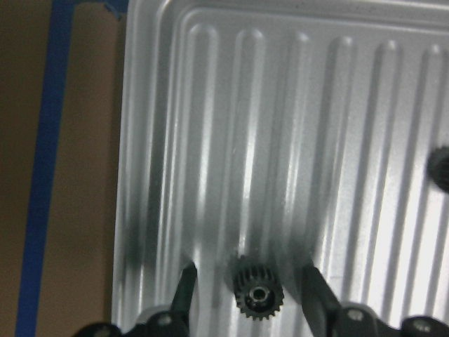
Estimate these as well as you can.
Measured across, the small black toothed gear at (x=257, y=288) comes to 21 millimetres.
